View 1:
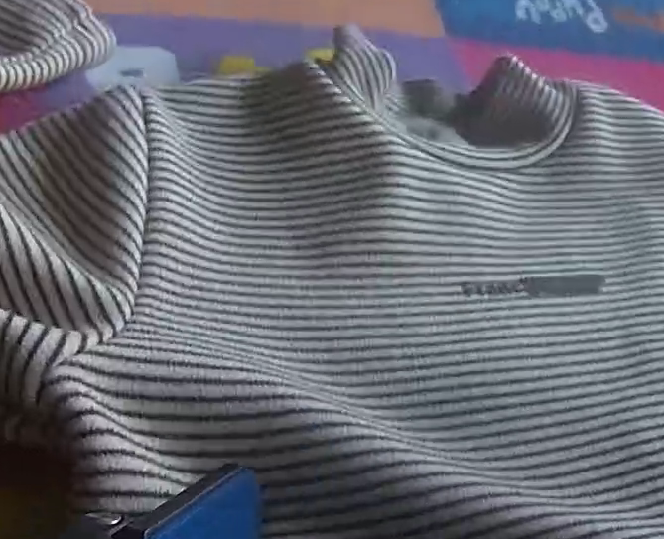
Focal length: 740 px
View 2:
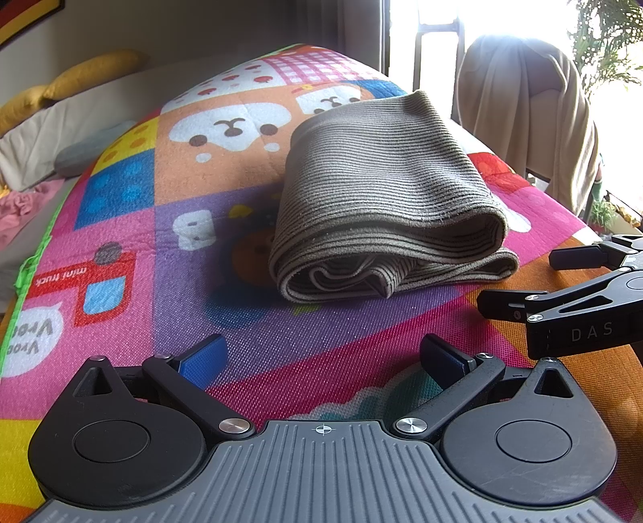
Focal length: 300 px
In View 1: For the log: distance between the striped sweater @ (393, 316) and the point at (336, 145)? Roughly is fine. 0.07 m
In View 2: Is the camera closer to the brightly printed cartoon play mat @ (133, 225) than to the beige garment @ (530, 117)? Yes
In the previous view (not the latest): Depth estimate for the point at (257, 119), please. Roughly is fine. 0.25 m
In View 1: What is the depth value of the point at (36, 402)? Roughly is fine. 0.15 m
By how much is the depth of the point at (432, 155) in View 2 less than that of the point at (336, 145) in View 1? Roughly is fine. 0.03 m
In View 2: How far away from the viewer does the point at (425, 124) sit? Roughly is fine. 0.23 m
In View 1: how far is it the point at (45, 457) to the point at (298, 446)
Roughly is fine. 0.06 m
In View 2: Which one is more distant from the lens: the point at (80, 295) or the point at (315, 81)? The point at (315, 81)
